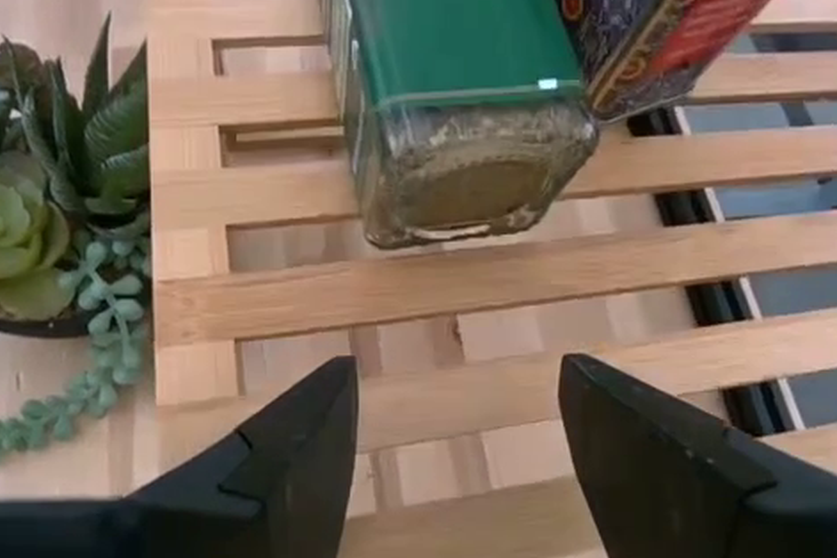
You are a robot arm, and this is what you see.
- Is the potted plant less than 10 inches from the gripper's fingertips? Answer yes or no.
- yes
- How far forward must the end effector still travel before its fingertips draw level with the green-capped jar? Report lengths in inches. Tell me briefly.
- About 0.3 inches along the axis.
